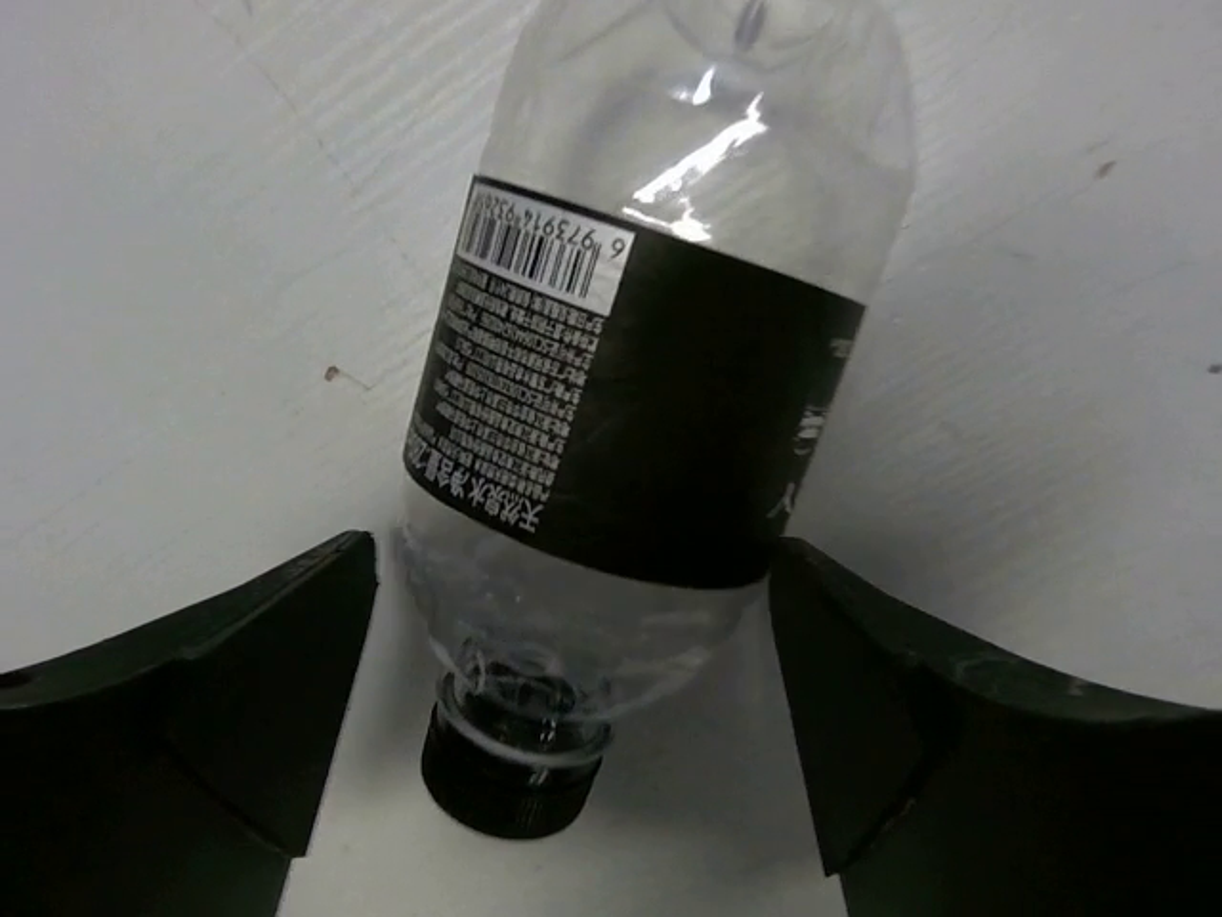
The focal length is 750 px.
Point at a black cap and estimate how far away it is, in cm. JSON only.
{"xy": [510, 801], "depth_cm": 12.7}
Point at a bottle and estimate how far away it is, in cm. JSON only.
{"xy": [690, 195], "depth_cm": 8.9}
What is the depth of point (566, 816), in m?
0.133
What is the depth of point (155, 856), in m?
0.079
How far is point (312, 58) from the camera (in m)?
0.149
